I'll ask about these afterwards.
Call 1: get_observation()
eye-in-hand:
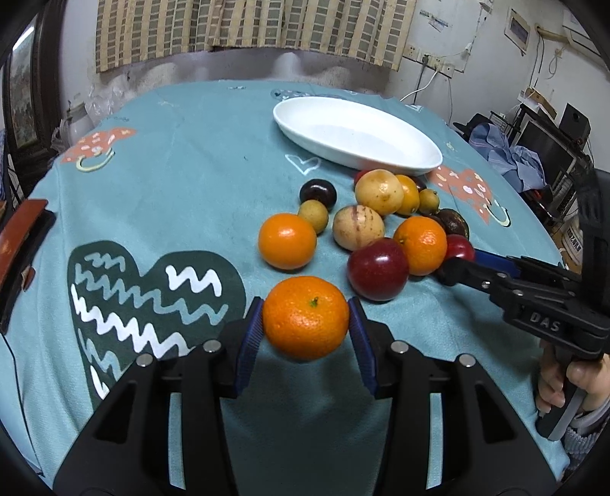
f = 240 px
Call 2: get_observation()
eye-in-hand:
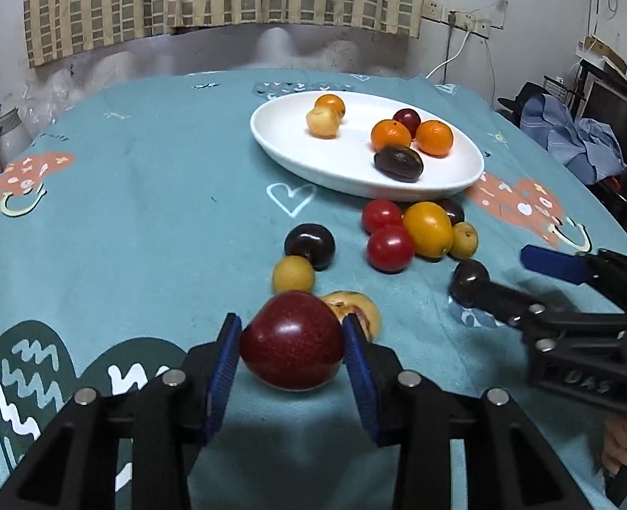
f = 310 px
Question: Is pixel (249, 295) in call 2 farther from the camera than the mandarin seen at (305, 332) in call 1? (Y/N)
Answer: Y

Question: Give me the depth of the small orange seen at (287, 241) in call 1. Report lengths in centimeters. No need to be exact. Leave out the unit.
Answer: 14

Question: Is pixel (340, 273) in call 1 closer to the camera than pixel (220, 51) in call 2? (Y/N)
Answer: Y

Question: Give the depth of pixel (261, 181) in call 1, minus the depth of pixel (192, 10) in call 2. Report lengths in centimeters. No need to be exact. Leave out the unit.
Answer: -42

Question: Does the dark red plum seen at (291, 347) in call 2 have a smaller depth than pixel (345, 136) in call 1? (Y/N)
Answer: Y

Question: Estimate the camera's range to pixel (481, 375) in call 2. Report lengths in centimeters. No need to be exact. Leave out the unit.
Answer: 15

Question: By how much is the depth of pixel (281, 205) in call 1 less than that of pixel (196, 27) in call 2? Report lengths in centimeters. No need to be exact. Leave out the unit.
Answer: 50

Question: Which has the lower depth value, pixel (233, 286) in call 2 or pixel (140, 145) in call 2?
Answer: pixel (233, 286) in call 2

